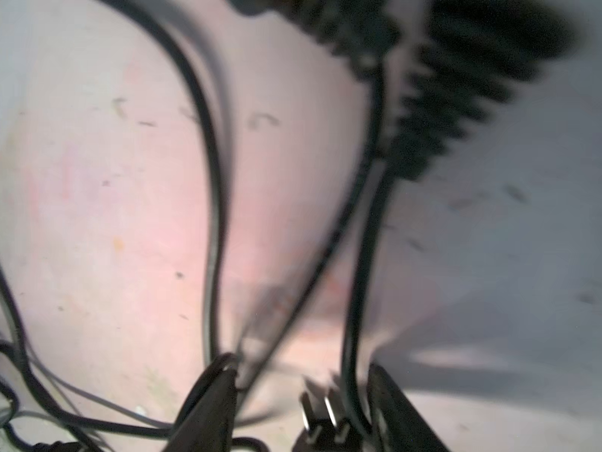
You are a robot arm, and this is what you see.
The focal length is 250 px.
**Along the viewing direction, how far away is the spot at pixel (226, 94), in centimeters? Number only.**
8.1

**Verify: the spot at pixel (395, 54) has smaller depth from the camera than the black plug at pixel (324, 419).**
Yes

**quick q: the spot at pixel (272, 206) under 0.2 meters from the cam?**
Yes

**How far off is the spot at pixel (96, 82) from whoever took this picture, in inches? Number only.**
3.7

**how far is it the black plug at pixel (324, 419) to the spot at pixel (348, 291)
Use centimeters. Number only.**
5.9

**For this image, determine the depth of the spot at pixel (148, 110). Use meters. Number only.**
0.091

